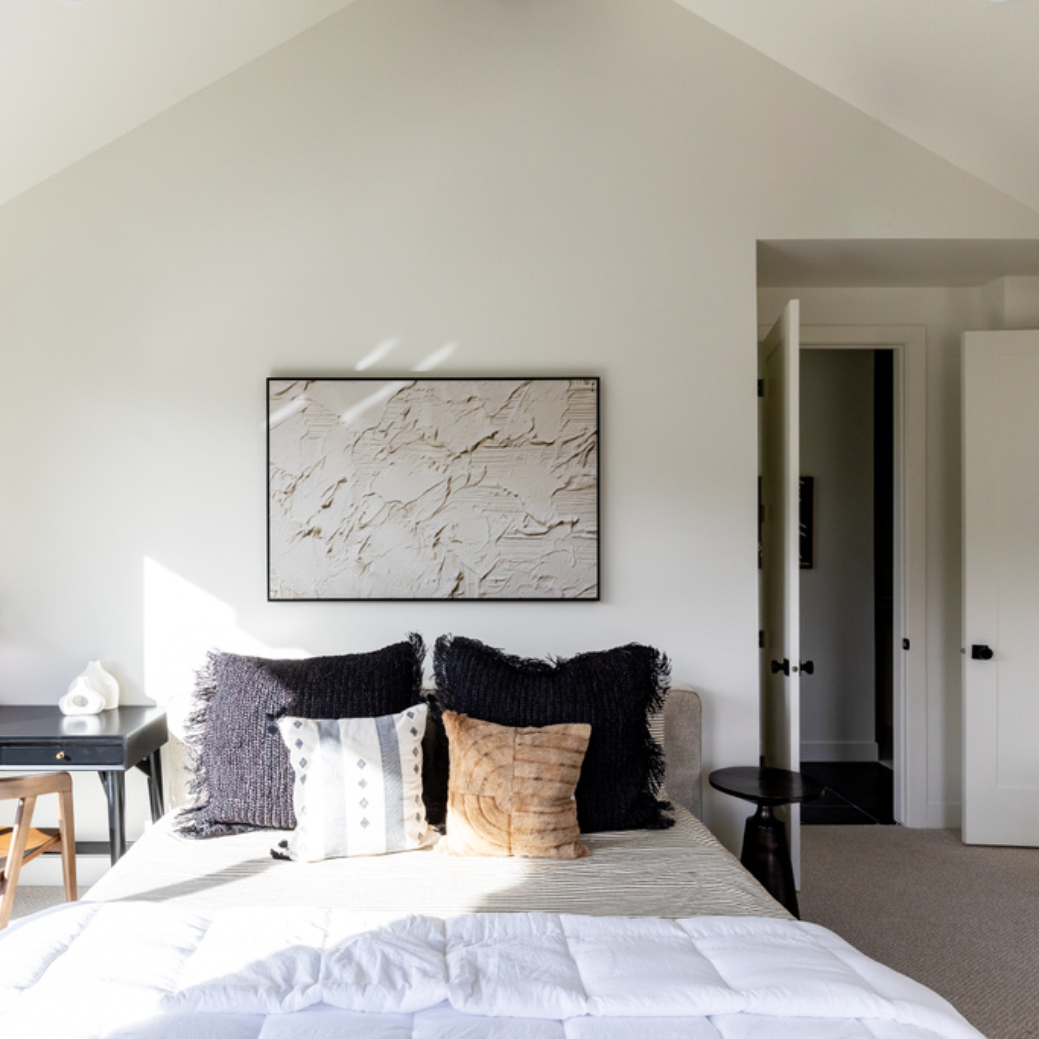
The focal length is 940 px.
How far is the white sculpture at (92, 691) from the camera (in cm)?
316.0
